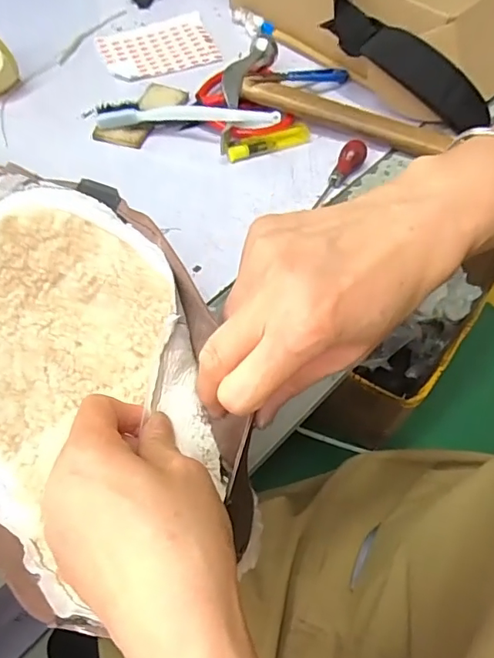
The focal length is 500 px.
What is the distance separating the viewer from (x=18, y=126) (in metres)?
0.490

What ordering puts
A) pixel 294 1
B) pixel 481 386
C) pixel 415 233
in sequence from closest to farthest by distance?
1. pixel 415 233
2. pixel 294 1
3. pixel 481 386

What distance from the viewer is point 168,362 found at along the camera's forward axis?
0.852ft

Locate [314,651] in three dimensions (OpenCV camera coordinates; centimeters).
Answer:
(5.4, 25.5, 37.3)

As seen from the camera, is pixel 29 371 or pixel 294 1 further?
pixel 294 1

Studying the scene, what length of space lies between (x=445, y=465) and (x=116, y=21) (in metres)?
0.587

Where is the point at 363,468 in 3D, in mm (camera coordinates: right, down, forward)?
(108, 132, 466)

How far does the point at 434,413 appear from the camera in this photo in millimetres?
1399

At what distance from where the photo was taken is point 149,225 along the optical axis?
10.81 inches

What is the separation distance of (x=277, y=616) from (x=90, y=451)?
296mm

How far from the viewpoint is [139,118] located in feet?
1.577

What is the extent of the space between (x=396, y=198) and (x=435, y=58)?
1.025 feet

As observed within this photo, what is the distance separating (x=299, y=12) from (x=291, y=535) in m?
0.508

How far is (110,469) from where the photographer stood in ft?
0.601

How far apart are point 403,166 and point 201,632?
1.445 feet

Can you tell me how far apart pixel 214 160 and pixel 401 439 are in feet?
3.696

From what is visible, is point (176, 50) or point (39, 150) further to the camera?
point (176, 50)

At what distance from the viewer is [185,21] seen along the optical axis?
593 mm

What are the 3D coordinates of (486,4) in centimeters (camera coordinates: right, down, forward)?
(20.1, -27.2, 48.7)

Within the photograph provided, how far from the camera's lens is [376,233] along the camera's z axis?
22.4cm

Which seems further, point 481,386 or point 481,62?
point 481,386

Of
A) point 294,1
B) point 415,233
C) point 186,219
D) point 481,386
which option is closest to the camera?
point 415,233

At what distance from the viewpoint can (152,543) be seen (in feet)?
0.545
